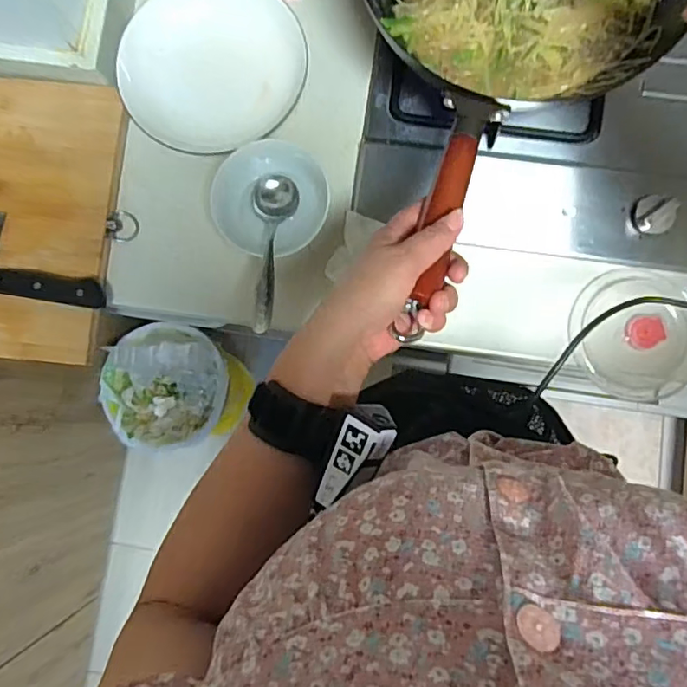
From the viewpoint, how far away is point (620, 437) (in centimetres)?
140.0

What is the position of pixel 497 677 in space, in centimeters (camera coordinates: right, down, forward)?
(5.4, 11.4, 19.6)

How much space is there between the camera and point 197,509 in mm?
382

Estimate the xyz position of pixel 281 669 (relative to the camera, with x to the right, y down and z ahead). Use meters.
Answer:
(-0.023, 0.122, 0.217)

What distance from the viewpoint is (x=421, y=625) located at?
0.712 ft

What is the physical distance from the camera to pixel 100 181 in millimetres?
602

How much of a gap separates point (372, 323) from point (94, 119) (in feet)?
1.416

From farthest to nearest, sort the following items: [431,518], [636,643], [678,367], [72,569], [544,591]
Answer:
[72,569] > [678,367] > [431,518] > [544,591] > [636,643]

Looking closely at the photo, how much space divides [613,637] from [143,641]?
269 mm

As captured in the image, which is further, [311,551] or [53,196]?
[53,196]

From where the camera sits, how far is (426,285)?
38.3 cm

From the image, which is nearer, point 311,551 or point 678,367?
point 311,551

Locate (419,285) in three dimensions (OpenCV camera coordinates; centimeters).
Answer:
(5.3, -4.1, 38.1)

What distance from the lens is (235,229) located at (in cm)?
56.4

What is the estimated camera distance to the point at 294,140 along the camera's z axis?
0.585 metres

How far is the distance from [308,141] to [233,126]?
90 mm

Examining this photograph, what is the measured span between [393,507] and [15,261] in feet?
1.720

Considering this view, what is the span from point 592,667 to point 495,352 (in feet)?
1.242

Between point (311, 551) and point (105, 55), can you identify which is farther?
point (105, 55)

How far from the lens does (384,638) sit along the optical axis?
0.704 ft

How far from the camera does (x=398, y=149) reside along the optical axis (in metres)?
0.594

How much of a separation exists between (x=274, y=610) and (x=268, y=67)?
54.4cm

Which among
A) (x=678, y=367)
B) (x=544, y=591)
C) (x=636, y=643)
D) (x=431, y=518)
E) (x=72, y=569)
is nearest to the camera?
(x=636, y=643)
